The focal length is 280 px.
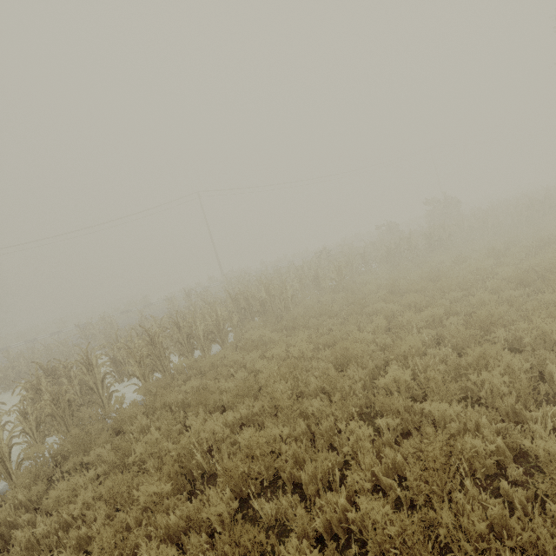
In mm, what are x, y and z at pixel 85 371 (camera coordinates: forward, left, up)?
(7539, 5218, -2533)

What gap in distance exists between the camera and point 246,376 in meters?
7.03

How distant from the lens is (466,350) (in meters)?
5.18

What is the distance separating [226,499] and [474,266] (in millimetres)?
10621

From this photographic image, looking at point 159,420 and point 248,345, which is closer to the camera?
point 159,420

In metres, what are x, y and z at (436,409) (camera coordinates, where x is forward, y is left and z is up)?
(3.88, -2.21, -1.84)

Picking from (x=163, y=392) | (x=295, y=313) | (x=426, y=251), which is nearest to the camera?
(x=163, y=392)

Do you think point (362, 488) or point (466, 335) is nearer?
point (362, 488)

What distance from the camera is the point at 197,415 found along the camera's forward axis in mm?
6004

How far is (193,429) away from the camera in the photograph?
200 inches

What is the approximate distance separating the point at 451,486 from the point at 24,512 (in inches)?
251

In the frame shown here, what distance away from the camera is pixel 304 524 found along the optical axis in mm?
3014

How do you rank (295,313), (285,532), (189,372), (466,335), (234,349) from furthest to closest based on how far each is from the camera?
1. (295,313)
2. (234,349)
3. (189,372)
4. (466,335)
5. (285,532)

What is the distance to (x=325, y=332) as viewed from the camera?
27.8 feet

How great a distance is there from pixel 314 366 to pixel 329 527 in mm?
3534

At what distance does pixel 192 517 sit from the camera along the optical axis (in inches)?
137

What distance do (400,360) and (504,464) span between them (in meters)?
2.37

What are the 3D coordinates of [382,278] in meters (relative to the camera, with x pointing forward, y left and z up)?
(13.08, -4.92, -0.02)

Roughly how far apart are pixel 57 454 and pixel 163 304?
25221mm

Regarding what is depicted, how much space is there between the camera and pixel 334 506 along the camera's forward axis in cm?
310

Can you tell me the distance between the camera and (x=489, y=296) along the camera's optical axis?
22.8 feet

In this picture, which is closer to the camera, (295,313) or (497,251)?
(295,313)
